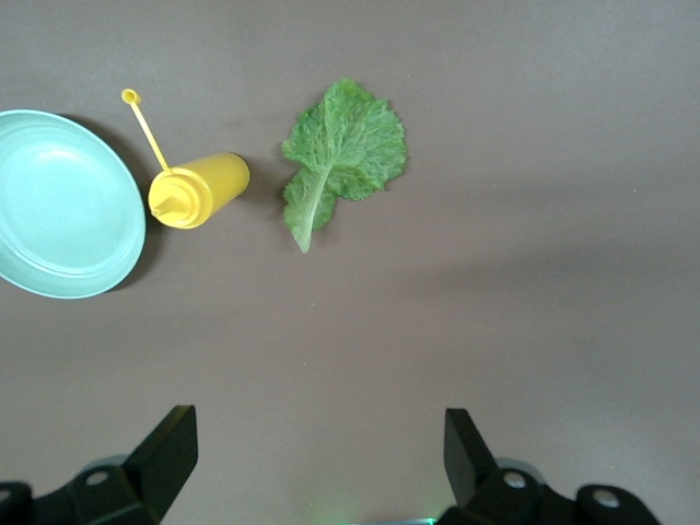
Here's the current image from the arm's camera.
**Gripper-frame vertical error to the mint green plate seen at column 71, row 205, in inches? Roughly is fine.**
4 in up.

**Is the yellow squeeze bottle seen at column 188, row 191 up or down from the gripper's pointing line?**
Up.

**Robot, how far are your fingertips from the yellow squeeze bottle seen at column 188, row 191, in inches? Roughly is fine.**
About 8 in.

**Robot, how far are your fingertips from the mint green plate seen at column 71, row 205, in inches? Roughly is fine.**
About 17 in.

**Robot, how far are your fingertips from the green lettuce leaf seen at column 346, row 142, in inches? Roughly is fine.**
About 12 in.

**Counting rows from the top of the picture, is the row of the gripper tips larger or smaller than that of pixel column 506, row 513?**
Smaller.

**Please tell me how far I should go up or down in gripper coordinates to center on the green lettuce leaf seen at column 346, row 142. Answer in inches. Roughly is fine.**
6 in up.

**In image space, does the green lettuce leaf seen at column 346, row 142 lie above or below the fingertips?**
Above.

